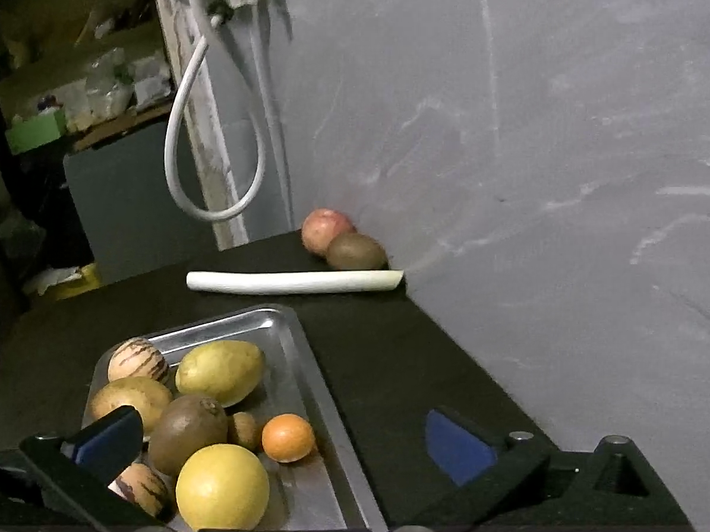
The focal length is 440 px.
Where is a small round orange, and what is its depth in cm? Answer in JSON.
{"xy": [287, 442], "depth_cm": 28.0}
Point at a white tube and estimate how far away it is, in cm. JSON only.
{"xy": [284, 283], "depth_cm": 47.2}
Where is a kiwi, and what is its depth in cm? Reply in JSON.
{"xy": [195, 423], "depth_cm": 27.4}
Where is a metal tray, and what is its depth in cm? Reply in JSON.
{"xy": [316, 492], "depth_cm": 26.9}
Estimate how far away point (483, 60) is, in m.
0.222
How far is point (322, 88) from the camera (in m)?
0.487
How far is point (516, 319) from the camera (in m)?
0.283
